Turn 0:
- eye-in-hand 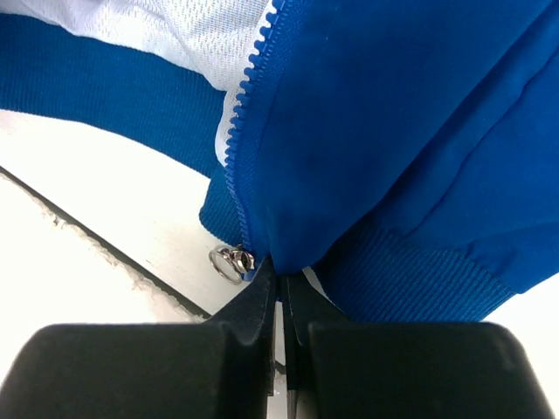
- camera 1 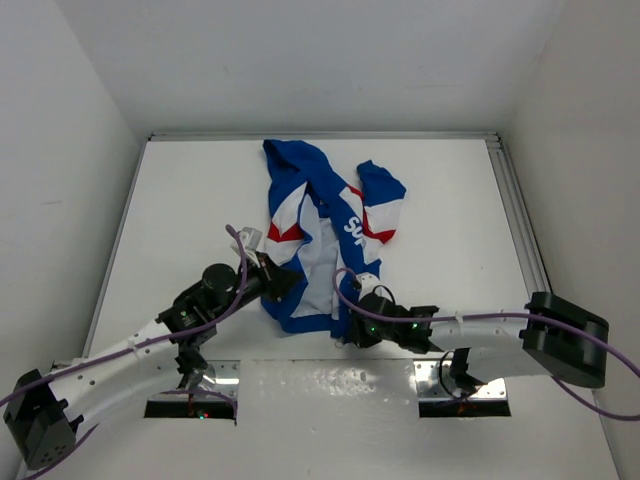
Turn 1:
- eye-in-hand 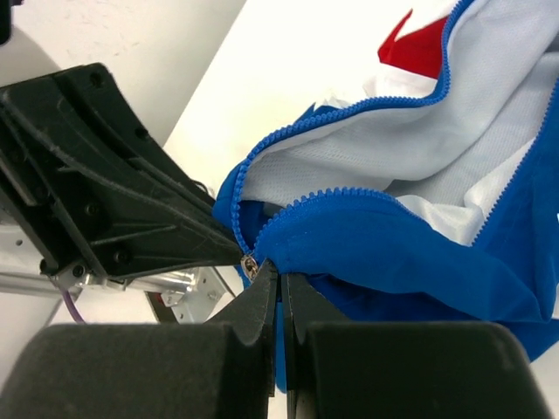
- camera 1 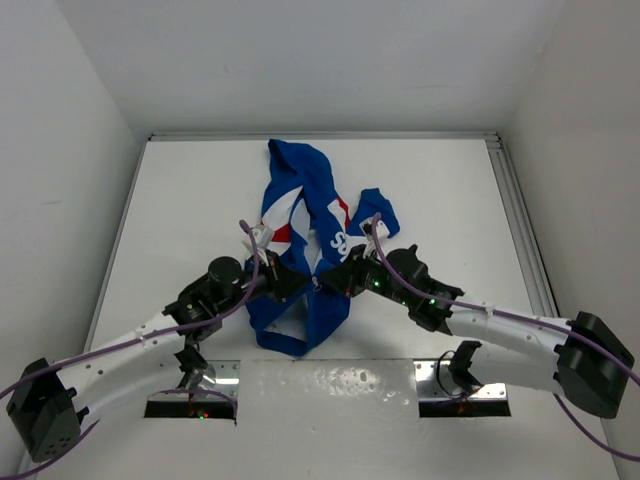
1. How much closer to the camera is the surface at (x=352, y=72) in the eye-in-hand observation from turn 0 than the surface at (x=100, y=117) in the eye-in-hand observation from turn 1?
2.3in
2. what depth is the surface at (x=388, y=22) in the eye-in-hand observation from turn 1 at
15.0in
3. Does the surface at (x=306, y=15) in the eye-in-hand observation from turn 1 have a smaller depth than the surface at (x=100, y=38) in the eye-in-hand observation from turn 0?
no
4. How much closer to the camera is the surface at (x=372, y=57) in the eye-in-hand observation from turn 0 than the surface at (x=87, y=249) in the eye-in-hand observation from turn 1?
2.7in
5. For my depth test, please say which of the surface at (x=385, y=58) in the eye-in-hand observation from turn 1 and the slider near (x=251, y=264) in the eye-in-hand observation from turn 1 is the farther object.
the surface at (x=385, y=58) in the eye-in-hand observation from turn 1
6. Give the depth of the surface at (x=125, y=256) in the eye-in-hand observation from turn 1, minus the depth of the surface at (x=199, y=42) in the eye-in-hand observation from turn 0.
2.4in
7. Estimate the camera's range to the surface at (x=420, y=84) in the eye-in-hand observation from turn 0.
4.0in
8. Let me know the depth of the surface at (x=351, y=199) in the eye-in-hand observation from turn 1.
5.6in
